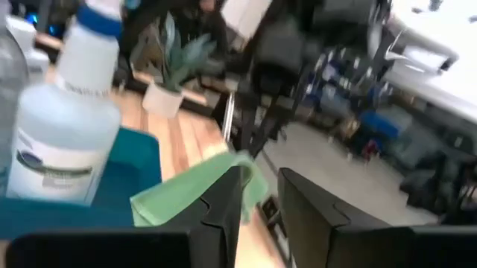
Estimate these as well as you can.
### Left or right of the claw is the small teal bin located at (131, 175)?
left

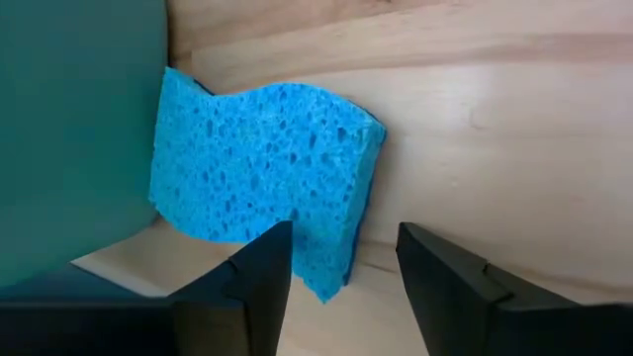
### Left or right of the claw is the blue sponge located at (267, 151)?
left

